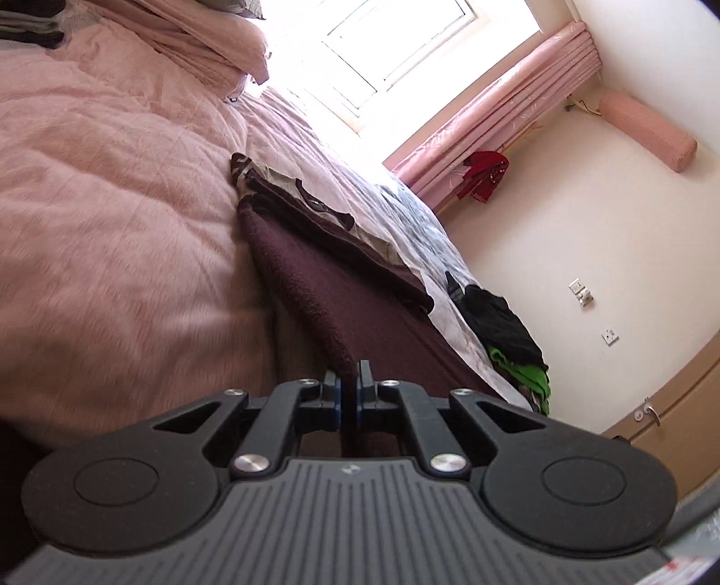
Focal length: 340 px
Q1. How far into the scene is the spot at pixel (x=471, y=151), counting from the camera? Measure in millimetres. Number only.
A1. 2186

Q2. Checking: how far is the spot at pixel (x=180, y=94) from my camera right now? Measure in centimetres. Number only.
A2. 49.6

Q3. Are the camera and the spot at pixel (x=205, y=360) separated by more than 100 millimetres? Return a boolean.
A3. true

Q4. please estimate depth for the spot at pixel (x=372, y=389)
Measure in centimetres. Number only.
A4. 10.7

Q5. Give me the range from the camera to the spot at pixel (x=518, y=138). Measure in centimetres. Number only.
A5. 218.5

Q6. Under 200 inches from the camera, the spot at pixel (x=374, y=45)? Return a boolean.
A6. true

